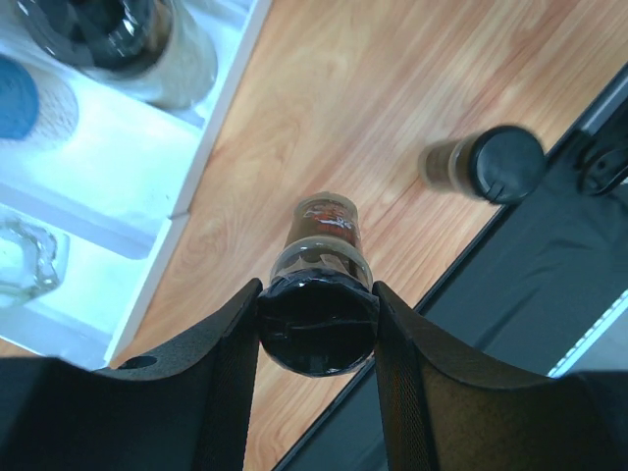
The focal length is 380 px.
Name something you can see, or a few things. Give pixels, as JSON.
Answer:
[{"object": "small black-capped glass spice jar", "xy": [322, 231]}]

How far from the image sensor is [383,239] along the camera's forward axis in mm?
305

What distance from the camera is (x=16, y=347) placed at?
31.8 centimetres

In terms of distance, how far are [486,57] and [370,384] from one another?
10.80 inches

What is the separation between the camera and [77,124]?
0.926 ft

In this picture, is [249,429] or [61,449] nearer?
[61,449]

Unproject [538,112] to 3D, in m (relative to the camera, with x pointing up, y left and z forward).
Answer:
(0.096, -0.166, 0.289)

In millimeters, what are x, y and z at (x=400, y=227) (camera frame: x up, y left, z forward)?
(9, -63, 303)

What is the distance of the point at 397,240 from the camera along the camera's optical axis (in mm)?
305

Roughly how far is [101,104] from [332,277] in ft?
0.843

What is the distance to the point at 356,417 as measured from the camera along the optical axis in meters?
0.329

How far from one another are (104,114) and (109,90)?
0.017m

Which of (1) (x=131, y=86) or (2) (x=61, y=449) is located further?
(1) (x=131, y=86)

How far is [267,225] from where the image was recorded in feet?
0.992

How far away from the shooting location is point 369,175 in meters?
0.296

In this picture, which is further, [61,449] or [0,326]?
[0,326]

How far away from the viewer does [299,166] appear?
0.295 metres

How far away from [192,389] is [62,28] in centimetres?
18.4
